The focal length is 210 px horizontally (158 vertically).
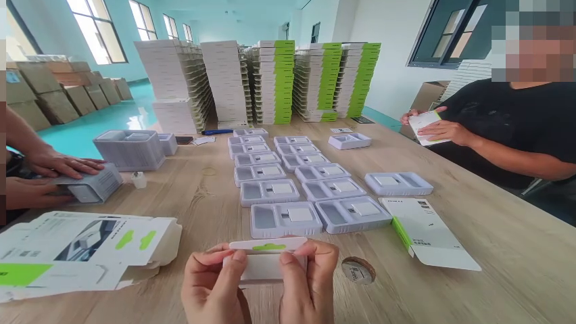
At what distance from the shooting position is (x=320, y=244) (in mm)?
242

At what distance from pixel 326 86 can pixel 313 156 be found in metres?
0.606

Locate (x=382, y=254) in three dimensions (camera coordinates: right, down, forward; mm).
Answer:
(169, 222, 419)

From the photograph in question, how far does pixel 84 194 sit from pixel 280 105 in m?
0.826

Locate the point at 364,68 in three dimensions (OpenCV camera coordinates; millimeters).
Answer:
(371, -610, 1038)

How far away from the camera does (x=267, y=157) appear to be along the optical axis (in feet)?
2.269

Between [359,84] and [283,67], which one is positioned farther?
[359,84]

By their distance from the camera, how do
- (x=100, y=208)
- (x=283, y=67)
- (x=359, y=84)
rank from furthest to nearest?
1. (x=359, y=84)
2. (x=283, y=67)
3. (x=100, y=208)

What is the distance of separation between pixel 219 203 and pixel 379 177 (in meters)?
0.441

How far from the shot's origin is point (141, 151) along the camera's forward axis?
0.564m

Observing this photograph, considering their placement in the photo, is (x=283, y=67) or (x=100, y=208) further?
(x=283, y=67)

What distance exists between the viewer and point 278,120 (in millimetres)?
1052

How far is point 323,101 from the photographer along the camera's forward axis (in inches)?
44.32

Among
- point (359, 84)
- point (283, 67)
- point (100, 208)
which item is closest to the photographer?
point (100, 208)

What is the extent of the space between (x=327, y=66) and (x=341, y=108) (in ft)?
0.994

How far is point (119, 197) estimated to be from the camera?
20.13 inches

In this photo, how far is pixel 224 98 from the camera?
35.81 inches

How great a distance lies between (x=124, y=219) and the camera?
337 mm

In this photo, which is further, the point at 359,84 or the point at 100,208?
the point at 359,84

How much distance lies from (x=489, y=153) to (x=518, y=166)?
0.087 metres

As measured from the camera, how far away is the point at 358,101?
3.821 ft

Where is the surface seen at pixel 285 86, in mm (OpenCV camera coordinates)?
(-13, -458, 933)

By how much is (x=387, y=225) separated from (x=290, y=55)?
886 millimetres
